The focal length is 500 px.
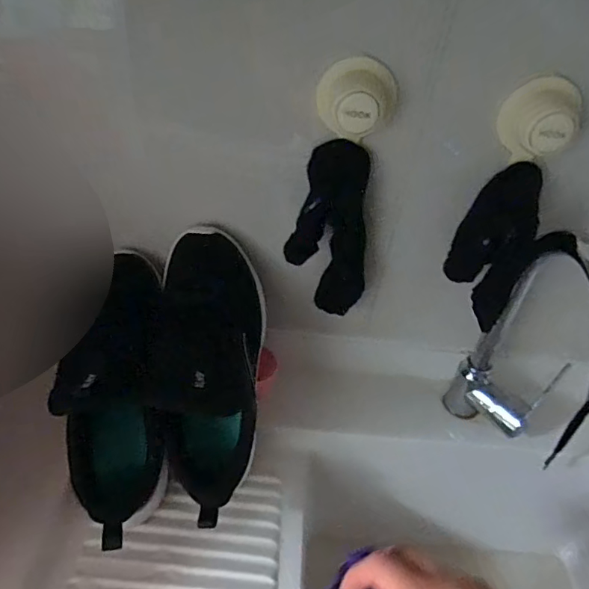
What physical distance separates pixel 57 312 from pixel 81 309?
0.03 meters

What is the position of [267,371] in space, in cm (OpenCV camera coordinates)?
(-3.2, 9.3, 59.9)

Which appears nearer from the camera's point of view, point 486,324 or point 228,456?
point 228,456

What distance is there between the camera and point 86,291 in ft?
2.11

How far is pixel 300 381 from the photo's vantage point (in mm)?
611

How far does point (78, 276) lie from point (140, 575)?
0.36 meters

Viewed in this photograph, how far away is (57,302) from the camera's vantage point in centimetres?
63.2

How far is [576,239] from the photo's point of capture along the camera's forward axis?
1.368 ft

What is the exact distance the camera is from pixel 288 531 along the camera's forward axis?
1.712ft

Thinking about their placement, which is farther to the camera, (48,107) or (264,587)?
(48,107)

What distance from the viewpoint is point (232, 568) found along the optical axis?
19.16 inches

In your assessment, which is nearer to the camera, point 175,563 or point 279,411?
point 175,563

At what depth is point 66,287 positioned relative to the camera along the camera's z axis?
64.0 cm

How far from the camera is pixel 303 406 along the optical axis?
613 mm

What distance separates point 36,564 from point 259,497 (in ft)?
0.72

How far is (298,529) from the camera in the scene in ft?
1.72

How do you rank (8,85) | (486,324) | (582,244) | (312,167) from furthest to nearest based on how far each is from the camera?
(8,85), (486,324), (312,167), (582,244)

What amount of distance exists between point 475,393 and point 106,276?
49.0 centimetres

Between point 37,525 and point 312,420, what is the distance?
310 millimetres

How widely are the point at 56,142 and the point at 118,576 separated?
0.50 meters

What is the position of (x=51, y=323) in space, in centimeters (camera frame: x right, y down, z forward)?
(-30.7, 3.6, 62.5)

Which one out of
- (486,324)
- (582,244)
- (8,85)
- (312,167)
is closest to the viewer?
(582,244)

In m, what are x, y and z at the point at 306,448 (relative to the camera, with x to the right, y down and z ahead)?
(0.015, 0.191, 0.613)
